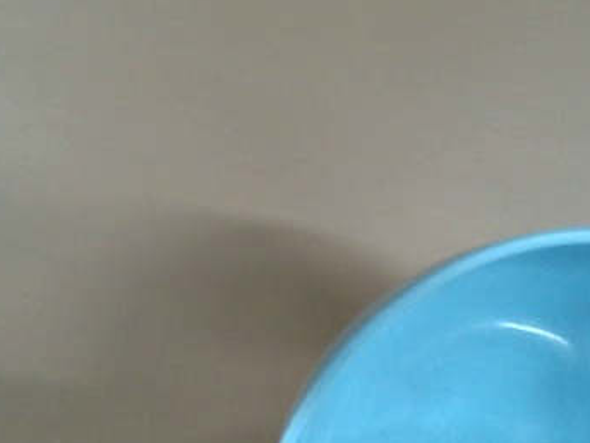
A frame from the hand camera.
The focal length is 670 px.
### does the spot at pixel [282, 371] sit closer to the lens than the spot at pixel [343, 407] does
No.

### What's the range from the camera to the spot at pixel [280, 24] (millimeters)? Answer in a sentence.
The photo places the spot at pixel [280, 24] at a depth of 240mm.

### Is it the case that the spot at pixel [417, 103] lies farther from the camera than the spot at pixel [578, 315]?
Yes.

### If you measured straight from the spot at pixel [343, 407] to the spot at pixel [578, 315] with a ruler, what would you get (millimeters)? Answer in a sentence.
The actual distance between the spot at pixel [343, 407] and the spot at pixel [578, 315] is close to 67mm.

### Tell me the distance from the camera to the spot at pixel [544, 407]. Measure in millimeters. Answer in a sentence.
From the lens, the spot at pixel [544, 407] is about 179mm away.

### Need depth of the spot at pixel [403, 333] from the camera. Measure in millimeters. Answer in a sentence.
The distance from the camera to the spot at pixel [403, 333] is 172mm.

